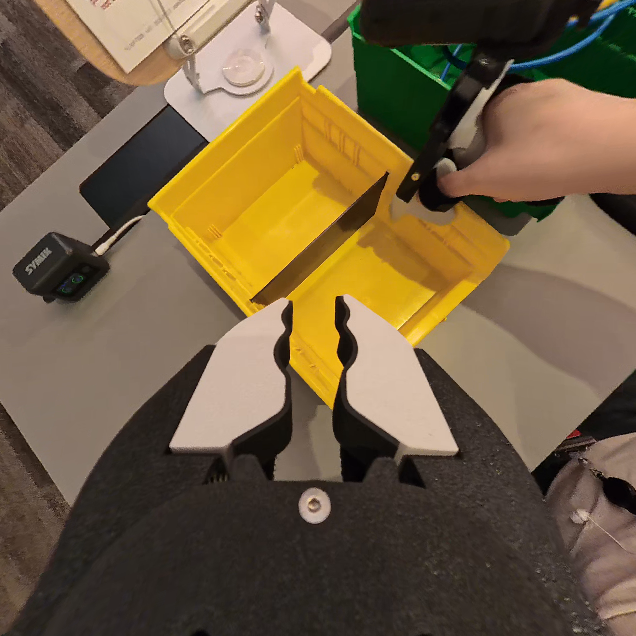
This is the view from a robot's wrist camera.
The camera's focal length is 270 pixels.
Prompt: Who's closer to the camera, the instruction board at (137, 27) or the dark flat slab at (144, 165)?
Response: Should be the instruction board.

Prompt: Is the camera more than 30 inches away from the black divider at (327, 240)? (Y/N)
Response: N

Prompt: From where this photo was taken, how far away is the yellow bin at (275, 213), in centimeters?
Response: 36.6 centimeters or so.

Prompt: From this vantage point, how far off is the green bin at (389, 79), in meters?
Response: I'd estimate 0.301 meters.

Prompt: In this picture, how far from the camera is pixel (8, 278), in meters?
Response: About 0.394 meters from the camera.

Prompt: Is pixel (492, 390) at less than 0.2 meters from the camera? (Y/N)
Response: N

